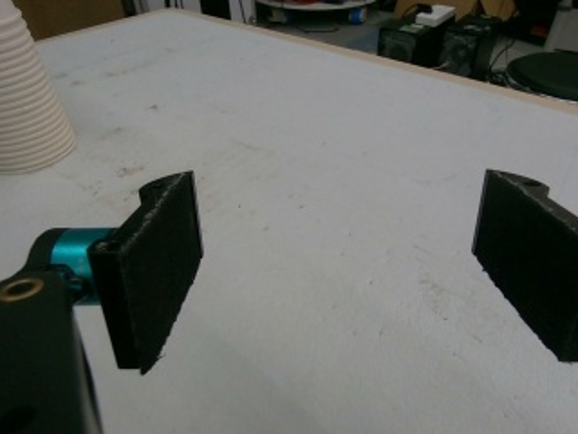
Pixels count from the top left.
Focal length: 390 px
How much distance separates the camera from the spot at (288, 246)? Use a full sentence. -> The distance between the lens and the spot at (288, 246) is 0.252 m.
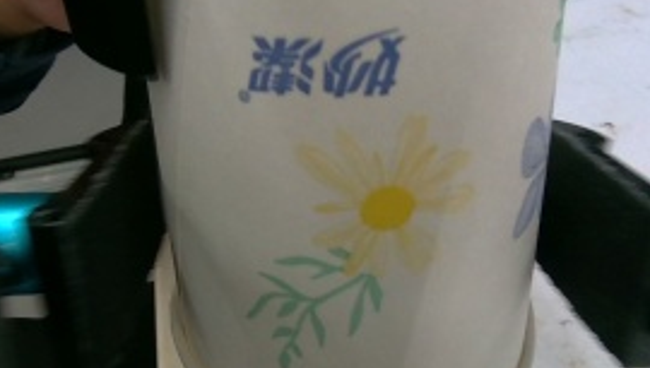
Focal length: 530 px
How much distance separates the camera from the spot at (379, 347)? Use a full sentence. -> The distance between the lens and the spot at (379, 347) is 0.084 m.
